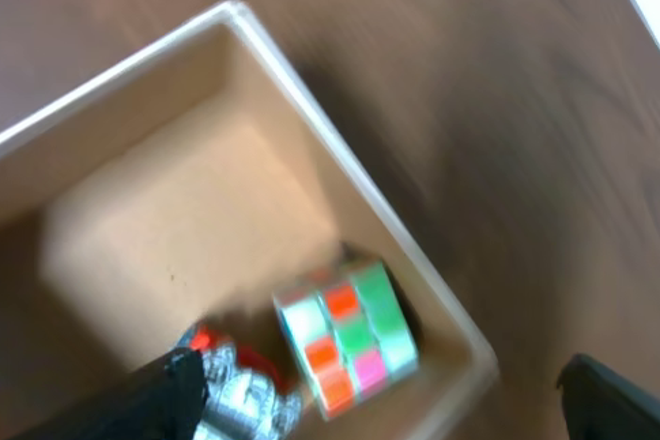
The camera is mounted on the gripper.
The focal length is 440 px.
Input: Report the distance the multicoloured puzzle cube lies ahead of the fingertips along the gripper's heading. Give it in inches.
Output: 4.2
Input: I'm aiming for the multicoloured puzzle cube: left or right from here?
Output: left
